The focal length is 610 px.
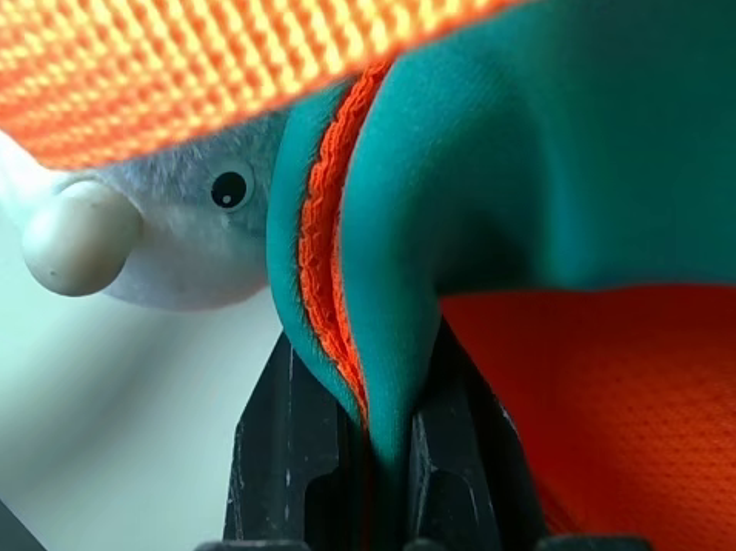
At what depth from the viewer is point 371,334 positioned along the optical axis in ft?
0.278

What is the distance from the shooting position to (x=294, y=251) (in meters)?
0.084

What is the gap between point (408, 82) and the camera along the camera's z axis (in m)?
0.081

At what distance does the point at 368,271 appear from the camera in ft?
0.271

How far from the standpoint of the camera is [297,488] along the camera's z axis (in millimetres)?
77

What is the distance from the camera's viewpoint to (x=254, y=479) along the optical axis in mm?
79

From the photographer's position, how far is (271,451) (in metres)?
0.082

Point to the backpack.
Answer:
(538, 176)
